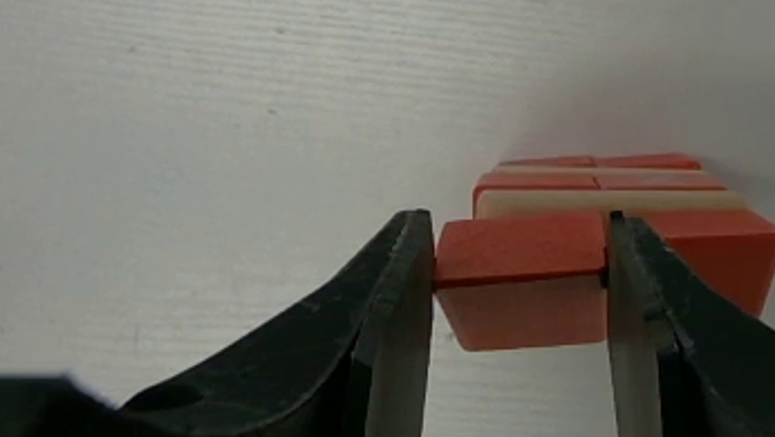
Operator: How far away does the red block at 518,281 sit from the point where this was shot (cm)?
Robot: 15 centimetres
